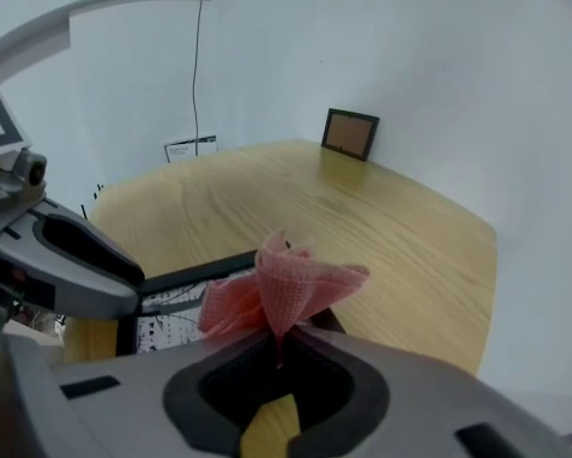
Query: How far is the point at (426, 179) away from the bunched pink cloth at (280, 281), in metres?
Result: approx 0.412 metres
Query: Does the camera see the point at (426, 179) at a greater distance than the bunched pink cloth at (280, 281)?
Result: yes
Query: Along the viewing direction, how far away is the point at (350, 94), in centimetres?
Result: It's about 38.9 centimetres away.
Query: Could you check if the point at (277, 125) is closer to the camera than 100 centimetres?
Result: yes
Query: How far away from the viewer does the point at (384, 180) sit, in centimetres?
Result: Roughly 33.9 centimetres from the viewpoint.
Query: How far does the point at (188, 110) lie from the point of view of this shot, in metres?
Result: Its depth is about 0.764 metres.
